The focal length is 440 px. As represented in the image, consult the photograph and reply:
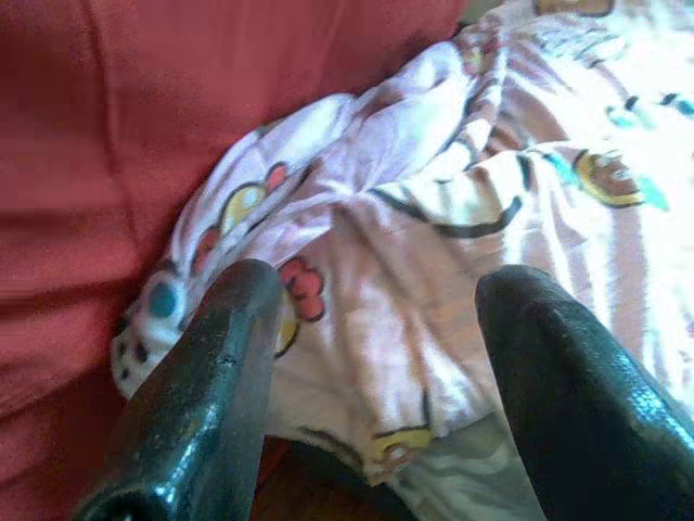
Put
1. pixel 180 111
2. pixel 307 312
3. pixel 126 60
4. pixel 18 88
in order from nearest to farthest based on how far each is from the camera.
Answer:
pixel 18 88 < pixel 126 60 < pixel 180 111 < pixel 307 312

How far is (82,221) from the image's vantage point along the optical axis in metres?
0.282

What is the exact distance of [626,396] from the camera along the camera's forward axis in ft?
0.188

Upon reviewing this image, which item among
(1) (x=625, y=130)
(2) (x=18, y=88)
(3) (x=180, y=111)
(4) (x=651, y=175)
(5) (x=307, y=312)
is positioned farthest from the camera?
(1) (x=625, y=130)

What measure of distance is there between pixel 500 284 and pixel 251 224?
32.2 cm

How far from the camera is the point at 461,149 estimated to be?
0.451 meters

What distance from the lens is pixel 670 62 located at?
66.7 cm

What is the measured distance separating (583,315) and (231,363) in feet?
0.191

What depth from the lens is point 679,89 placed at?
61.4 centimetres

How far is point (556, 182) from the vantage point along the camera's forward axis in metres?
0.367

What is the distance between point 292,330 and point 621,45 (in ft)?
2.396

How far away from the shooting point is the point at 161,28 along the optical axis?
0.235 metres

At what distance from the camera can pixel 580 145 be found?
0.417m

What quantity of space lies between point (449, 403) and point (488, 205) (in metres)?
0.152

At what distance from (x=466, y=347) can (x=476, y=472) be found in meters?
0.118

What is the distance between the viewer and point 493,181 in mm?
340

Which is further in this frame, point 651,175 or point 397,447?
point 651,175

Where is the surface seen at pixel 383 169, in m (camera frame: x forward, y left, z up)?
(0.412, -0.033, 0.086)

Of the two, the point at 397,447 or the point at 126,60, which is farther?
the point at 397,447

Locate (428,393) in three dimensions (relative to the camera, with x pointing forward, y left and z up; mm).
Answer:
(316, -59, -98)

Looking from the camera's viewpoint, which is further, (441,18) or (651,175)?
(441,18)

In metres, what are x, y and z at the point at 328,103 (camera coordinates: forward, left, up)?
(0.479, 0.023, 0.174)

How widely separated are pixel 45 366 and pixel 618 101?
722 millimetres
